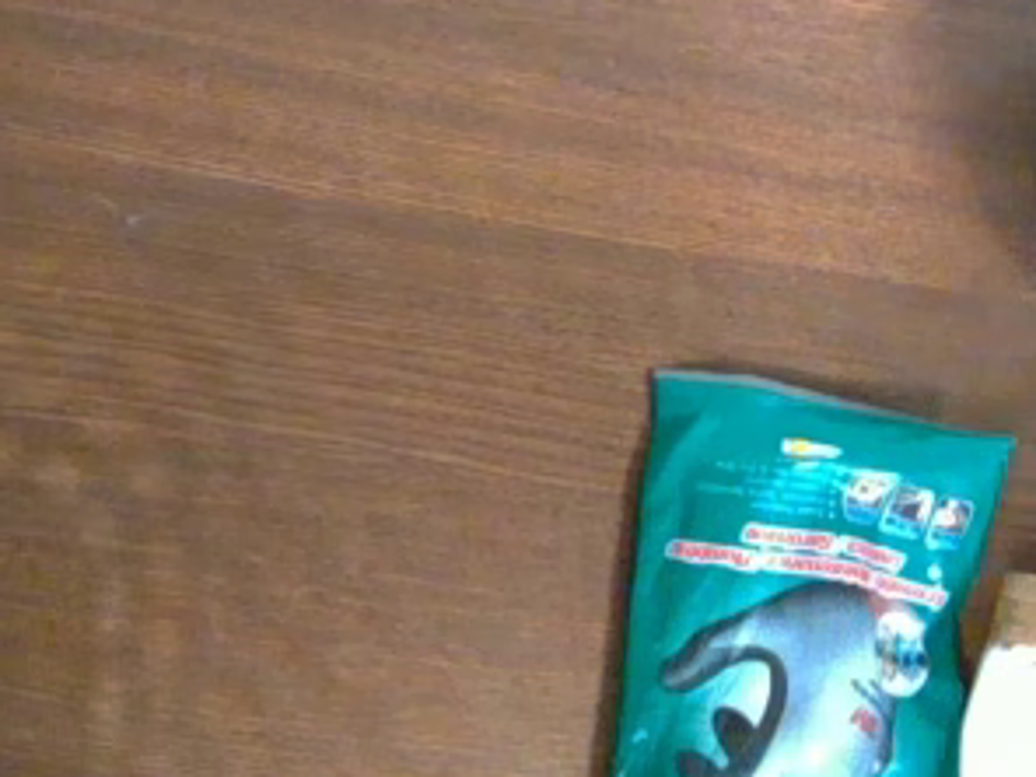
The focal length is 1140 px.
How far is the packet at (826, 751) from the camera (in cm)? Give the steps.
Actual size: about 12.5 cm
Edge pixels: (621, 732), (955, 763)
Size in the image = sqrt((955 - 621)^2 + (763 - 732)^2) = 335 px
Distance from the camera = focal length * actual size / size in the image = 1140 * 12.5 / 335 = 42.5 cm
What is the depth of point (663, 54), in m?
0.48
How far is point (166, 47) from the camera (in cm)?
46.7
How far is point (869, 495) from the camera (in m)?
0.43
